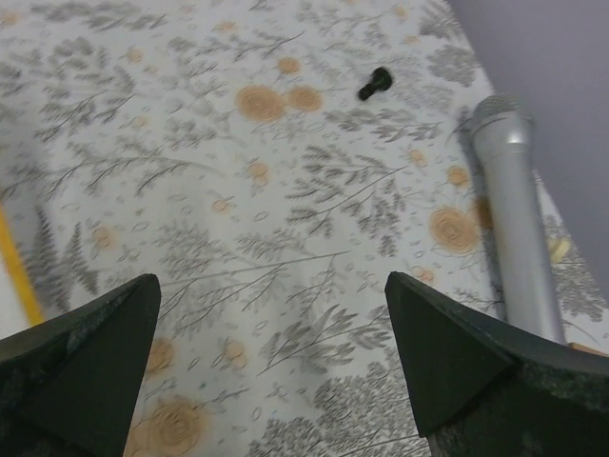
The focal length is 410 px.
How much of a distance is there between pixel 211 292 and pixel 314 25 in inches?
11.28

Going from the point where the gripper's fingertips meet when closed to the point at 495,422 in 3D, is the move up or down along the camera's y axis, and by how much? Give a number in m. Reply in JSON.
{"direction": "down", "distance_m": 0.017}

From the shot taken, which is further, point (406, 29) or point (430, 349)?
point (406, 29)

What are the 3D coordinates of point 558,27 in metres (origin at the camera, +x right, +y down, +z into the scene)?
(0.229, -0.182, 0.389)

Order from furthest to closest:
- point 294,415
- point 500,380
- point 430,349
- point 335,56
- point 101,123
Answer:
point 335,56 > point 101,123 > point 294,415 > point 430,349 > point 500,380

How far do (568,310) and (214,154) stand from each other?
0.289 metres

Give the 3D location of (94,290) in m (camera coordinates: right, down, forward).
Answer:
(-0.123, 0.036, 0.231)

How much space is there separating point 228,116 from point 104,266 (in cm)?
14.9

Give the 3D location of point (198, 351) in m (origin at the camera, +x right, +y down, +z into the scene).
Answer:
(-0.061, 0.071, 0.233)

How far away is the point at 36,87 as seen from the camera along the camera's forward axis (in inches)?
11.14

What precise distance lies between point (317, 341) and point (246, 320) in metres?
0.046

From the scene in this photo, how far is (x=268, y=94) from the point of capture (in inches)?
13.41

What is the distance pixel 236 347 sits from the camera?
0.240 m

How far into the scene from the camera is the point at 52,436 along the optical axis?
7.6 centimetres

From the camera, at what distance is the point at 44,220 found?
0.241 metres

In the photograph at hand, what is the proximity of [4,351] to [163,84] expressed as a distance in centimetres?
28.2

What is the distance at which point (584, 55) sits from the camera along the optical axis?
1.212ft

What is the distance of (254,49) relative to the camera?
1.185 feet

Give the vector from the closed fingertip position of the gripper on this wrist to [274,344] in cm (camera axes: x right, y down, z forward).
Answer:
(-0.6, 5.0, 9.9)

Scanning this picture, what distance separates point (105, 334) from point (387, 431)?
196 millimetres

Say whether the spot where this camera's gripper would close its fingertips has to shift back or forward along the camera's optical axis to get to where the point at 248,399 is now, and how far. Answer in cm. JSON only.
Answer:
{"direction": "forward", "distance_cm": 8.0}

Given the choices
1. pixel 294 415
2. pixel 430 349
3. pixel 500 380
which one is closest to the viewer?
pixel 500 380

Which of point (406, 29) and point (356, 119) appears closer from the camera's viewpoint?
point (356, 119)

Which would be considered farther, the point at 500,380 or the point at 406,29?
the point at 406,29

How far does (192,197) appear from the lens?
0.277 meters

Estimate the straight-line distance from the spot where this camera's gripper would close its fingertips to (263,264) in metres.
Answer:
0.121

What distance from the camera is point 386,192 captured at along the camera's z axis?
0.326 m
